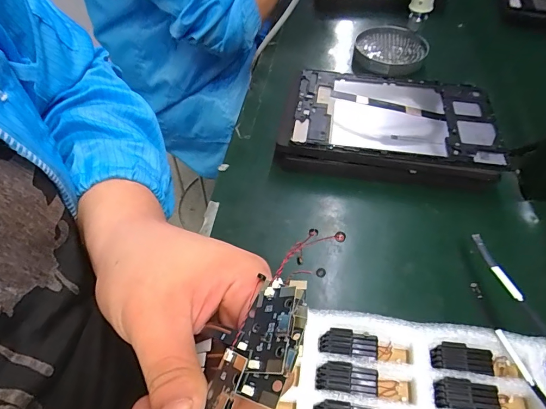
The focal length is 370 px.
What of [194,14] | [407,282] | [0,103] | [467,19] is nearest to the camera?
[0,103]

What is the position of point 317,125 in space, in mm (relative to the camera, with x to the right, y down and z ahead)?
(53, -93, 428)

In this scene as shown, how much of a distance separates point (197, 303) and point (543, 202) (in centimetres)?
42.5

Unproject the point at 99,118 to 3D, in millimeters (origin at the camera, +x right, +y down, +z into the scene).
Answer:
(-131, -65, 277)

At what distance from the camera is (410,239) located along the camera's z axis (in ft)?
1.274

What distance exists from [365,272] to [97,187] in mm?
254

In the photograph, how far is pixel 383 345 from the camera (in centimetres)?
27.4

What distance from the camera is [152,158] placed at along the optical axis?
0.879 feet

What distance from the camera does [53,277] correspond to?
0.205 m

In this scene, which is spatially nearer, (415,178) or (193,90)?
(415,178)

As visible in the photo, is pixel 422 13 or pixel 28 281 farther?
pixel 422 13

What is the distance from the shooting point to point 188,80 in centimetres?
76.0

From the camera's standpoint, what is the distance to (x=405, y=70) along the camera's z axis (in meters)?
0.578

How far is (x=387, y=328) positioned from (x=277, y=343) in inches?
6.09

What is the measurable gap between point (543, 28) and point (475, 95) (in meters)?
0.456

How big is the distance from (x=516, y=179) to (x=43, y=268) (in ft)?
1.645

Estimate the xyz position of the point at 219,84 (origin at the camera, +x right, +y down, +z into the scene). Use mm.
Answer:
(-110, -246, 747)

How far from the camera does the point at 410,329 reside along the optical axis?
0.268 metres

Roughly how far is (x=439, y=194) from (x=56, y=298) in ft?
1.290

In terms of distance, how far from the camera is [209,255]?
0.187m

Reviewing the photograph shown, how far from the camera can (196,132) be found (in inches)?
32.28

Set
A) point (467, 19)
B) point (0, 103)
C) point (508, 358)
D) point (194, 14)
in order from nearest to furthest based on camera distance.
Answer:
point (0, 103), point (508, 358), point (194, 14), point (467, 19)
